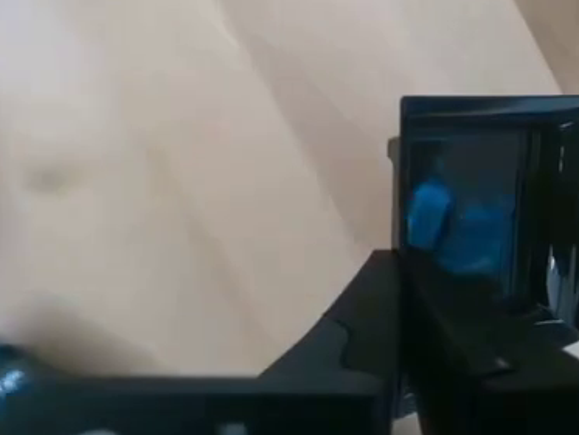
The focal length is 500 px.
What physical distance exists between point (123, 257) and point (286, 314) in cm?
6.2

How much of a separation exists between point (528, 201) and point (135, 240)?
13.7 cm

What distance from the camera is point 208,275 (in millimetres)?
190

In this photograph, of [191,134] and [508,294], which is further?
[191,134]

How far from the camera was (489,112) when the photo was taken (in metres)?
0.099

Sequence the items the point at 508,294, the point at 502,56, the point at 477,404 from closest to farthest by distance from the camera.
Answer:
the point at 477,404, the point at 508,294, the point at 502,56

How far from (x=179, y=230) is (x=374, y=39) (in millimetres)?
96

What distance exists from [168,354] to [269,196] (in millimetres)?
70

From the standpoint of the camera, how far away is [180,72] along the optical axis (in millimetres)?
181

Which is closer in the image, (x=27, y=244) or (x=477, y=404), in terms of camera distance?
(x=477, y=404)

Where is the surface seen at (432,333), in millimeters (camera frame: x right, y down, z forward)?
(22, 18, 79)

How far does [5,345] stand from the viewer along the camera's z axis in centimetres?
20.2

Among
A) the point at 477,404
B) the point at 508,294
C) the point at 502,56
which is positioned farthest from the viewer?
the point at 502,56

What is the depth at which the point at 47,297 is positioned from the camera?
0.200 metres

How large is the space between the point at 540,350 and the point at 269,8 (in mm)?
146

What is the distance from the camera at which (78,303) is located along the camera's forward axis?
19.9 cm

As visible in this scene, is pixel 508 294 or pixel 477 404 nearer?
pixel 477 404

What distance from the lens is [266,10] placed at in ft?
0.570

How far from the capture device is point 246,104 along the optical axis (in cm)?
17.9

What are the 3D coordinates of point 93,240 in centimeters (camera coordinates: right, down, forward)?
(-7.0, 0.8, 19.4)

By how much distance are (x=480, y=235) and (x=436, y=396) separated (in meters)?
0.041

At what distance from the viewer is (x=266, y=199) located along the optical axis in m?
0.183

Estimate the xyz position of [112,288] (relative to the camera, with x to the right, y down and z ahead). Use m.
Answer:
(-0.063, 0.026, 0.196)
